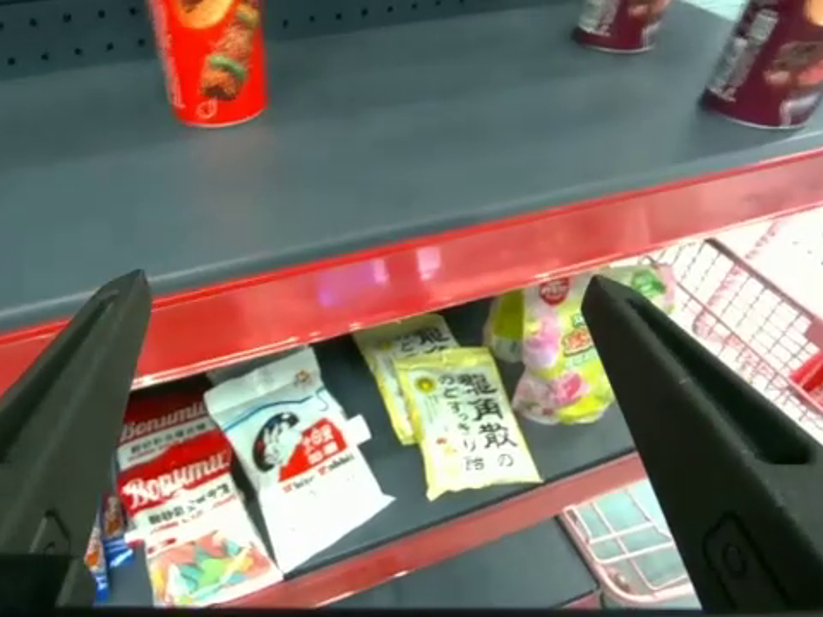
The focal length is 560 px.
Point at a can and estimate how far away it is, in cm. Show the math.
Position in the image: (210, 36)
Endpoints: (162, 65), (262, 57)
Span in pixels = √((262 - 162)² + (65 - 57)²) = 100 px
Actual span ≈ 6.5 cm
Distance from the camera = focal length × actual span / span in pixels = 560 × 6.5 / 100 = 36.4 cm
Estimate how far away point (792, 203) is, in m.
0.364
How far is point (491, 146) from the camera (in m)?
0.349
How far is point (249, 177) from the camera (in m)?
0.331
